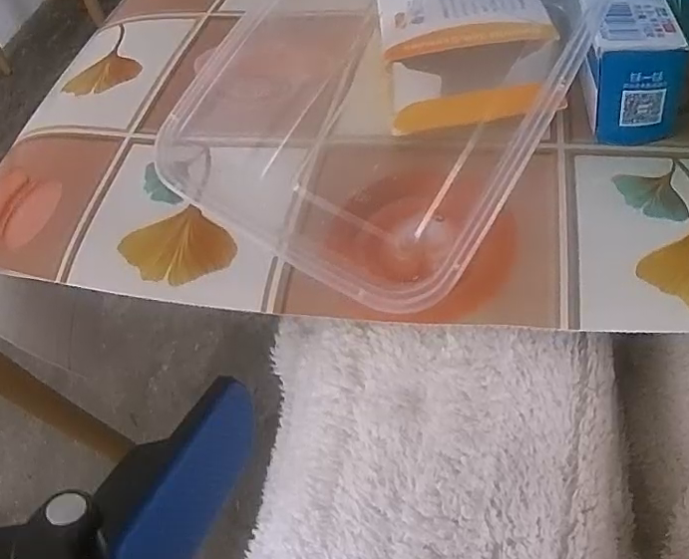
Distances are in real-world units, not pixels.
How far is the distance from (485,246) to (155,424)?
638mm

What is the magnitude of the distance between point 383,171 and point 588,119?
85 millimetres

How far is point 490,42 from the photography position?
22.2 centimetres

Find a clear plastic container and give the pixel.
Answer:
(354, 139)

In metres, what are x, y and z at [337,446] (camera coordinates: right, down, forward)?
(-0.004, 0.056, 0.202)

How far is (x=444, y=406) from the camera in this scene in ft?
0.65

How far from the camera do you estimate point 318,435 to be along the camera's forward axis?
0.21 metres

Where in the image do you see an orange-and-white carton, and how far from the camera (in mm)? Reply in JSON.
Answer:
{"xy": [464, 30], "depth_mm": 227}

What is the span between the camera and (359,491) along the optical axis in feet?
0.63

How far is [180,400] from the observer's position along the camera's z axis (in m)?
0.75

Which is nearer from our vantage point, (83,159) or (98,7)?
(83,159)

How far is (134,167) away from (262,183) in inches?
2.65

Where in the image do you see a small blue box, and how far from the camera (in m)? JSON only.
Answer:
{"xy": [633, 60], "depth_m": 0.186}

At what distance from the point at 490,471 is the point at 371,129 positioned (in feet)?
0.47

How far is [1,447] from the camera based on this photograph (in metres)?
0.77

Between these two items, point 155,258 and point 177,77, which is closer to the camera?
point 155,258

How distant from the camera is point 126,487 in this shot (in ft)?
0.27

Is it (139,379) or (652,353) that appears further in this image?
(139,379)

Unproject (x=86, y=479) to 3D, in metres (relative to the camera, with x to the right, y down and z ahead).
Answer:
(-0.346, 0.259, 0.719)

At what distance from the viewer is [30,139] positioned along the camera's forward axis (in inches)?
11.41
